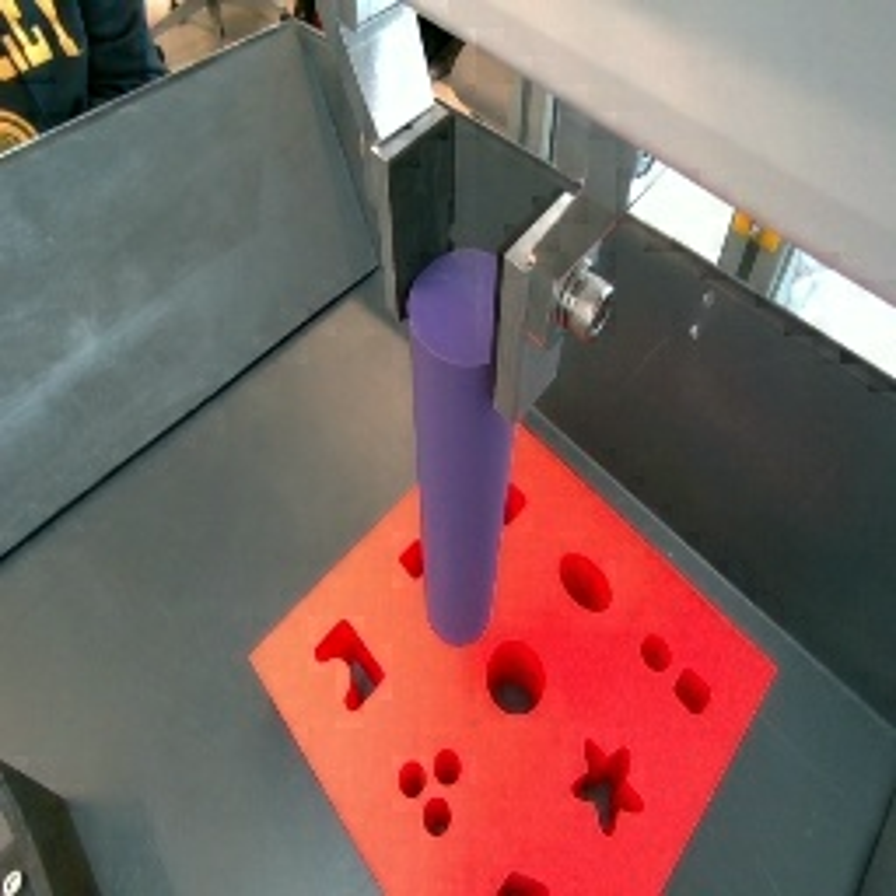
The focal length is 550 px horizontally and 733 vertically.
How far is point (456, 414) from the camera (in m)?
0.148
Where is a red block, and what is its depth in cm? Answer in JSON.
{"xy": [575, 747], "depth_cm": 30.6}
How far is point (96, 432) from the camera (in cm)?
46.7
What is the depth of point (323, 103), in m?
0.576
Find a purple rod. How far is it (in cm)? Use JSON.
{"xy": [463, 439], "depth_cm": 15.5}
